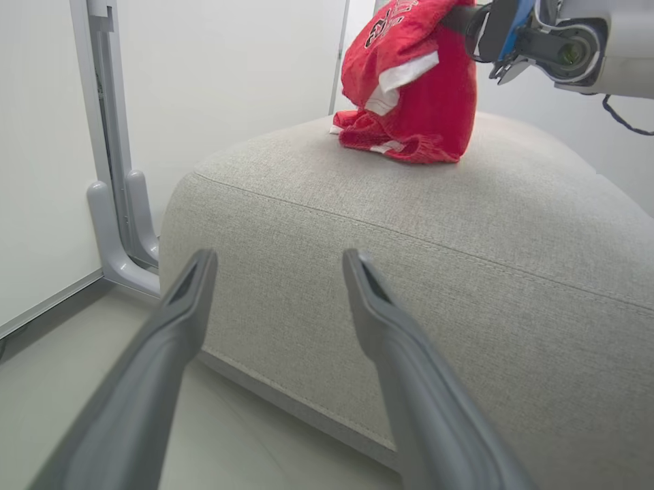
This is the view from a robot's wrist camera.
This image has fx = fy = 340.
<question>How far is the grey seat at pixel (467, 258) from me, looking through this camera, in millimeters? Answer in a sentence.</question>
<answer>In camera coordinates, the grey seat at pixel (467, 258) has a depth of 276 millimeters.</answer>
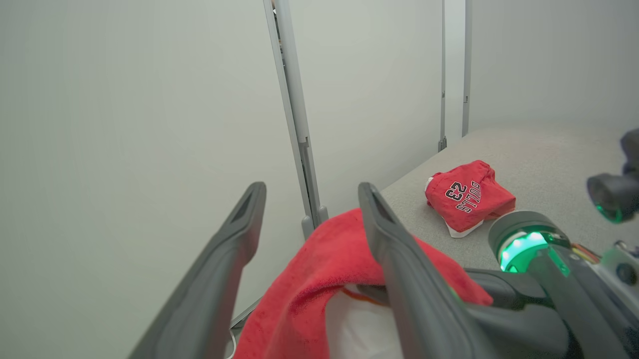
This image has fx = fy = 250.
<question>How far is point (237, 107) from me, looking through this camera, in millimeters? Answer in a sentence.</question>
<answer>In camera coordinates, point (237, 107) has a depth of 608 millimeters.</answer>
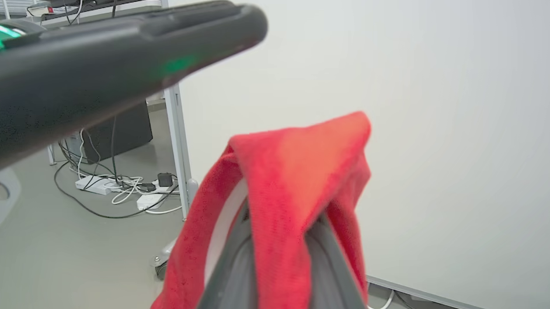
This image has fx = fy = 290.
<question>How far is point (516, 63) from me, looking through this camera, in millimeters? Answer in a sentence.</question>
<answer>In camera coordinates, point (516, 63) has a depth of 447 millimeters.</answer>
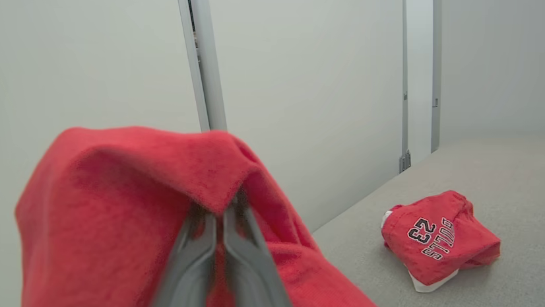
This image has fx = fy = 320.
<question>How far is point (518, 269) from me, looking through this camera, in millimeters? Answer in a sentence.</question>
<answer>In camera coordinates, point (518, 269) has a depth of 487 millimeters.</answer>
